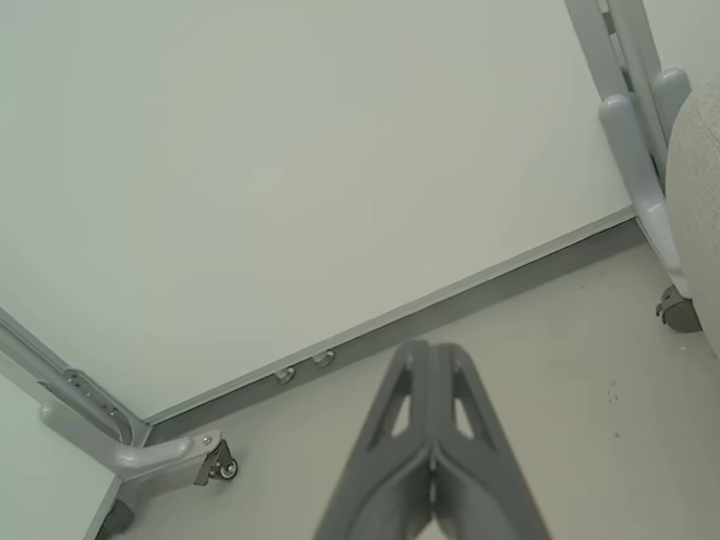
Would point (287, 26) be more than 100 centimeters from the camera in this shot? no
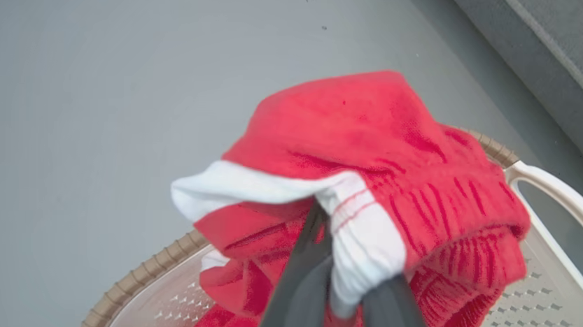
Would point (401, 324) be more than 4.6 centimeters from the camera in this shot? yes
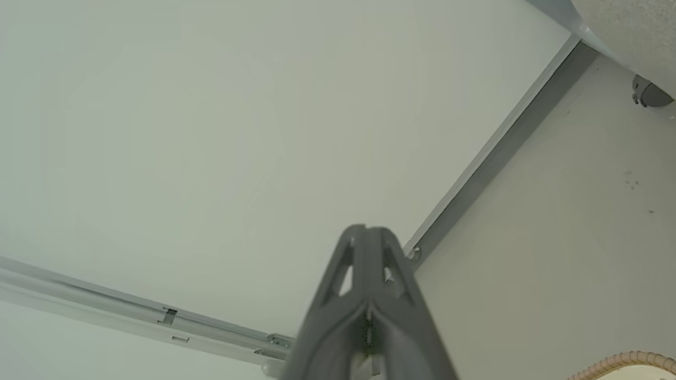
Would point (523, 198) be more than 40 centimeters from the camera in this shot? yes
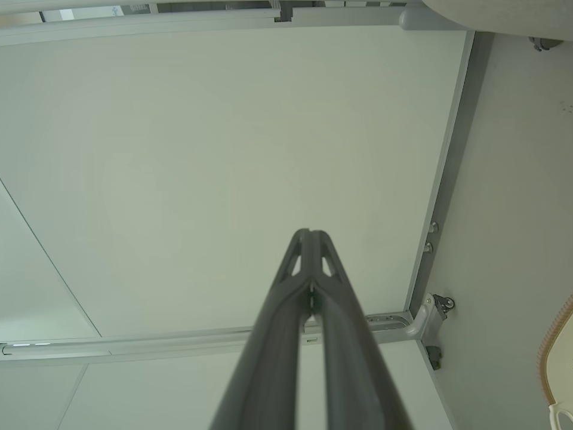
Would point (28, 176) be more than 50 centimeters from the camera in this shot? yes
